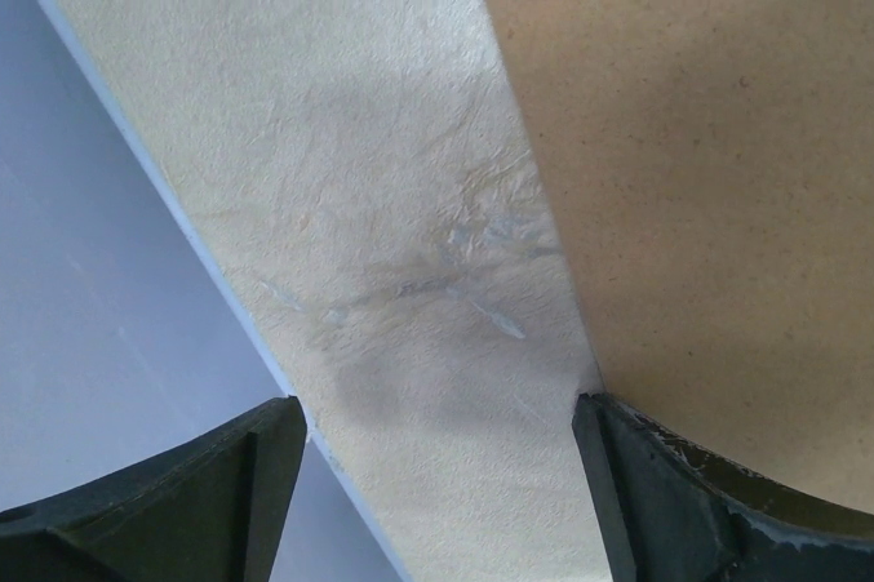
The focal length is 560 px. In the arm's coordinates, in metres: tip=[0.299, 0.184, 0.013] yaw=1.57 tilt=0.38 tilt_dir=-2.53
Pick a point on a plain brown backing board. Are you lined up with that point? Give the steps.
Plain brown backing board: pixel (772, 136)
Where the gripper would land: (455, 383)
Offset right in the image ≈ 0.065 m
Offset up in the image ≈ 0.073 m
Image right, in the arm's axes = (cos(yaw), sin(yaw)) = (cos(1.57), sin(1.57)) = (0.001, 1.000)
Image up, in the arm's axes = (-sin(yaw), cos(yaw)) = (-1.000, 0.001)
Move = offset right × image right + offset up × image up = 0.065 × (0.001, 1.000) + 0.073 × (-1.000, 0.001) = (-0.073, 0.065) m
Goal = tip + move = (0.299, 0.184) + (-0.073, 0.065) = (0.226, 0.249) m
Distance to move = √((-0.073)² + 0.065²) = 0.098 m
Lined up (within 0.02 m)? 0.098 ≥ 0.02, so no
